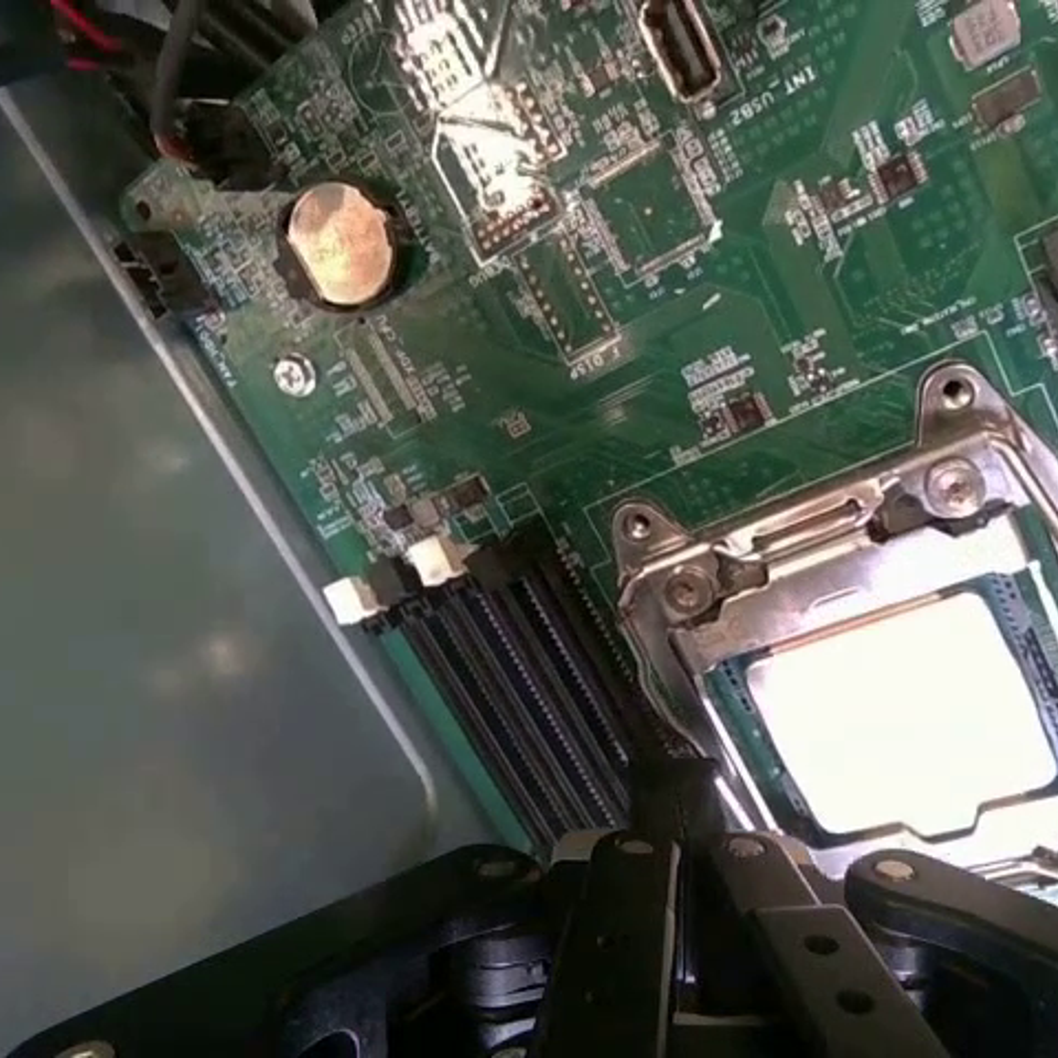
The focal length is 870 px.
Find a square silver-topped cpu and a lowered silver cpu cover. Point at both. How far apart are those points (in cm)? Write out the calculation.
Square silver-topped cpu: pixel (909, 717), depth ≈ 14.4 cm
Lowered silver cpu cover: pixel (776, 578), depth ≈ 14.3 cm
Offset across the image ≈ 3.2 cm
Depth offset = 14.4 − 14.3 = 0.1 cm
Total distance = √(offset across the image² + depth offset²) = √(3.2² + 0.1²) = 3.2 cm
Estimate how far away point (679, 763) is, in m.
0.146
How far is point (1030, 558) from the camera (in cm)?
13.2
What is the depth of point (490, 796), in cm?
18.5
